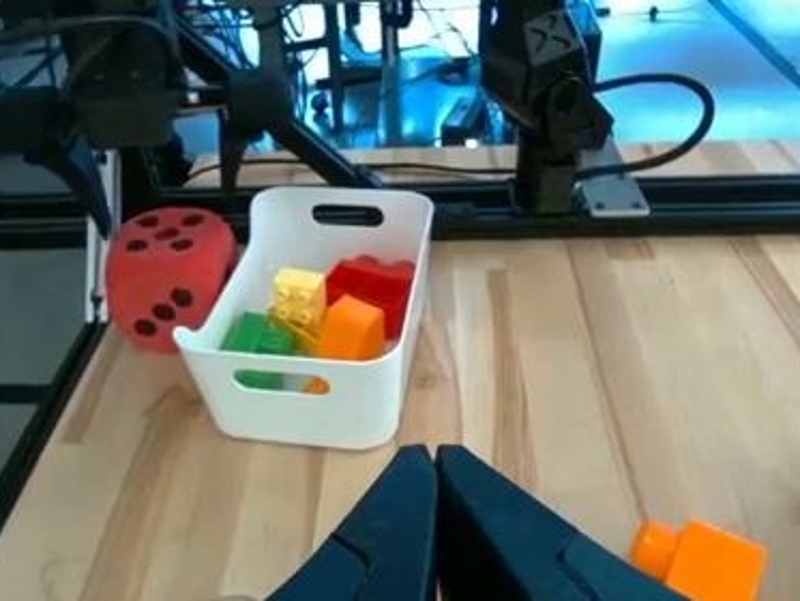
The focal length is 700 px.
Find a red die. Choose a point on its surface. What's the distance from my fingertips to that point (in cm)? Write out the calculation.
Where the fingertips would meet: at (442, 483), depth ≈ 10.9 cm
Red die: at (170, 260), depth ≈ 46.7 cm
Ahead = object depth − fingertip depth = 46.7 − 10.9 = 35.8 cm
Right of the fingertips ≈ -14.8 cm
Down from the fingertips ≈ -8.8 cm
Total distance = √(ahead² + right² + down²) = √(35.8² + (-14.8)² + (-8.8)²) = 39.7 cm
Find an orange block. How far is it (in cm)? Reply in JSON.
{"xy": [704, 561], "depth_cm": 33.6}
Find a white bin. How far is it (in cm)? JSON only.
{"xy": [346, 419], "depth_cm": 42.0}
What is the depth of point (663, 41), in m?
3.37
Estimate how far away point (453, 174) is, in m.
0.69
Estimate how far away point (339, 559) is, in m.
0.07
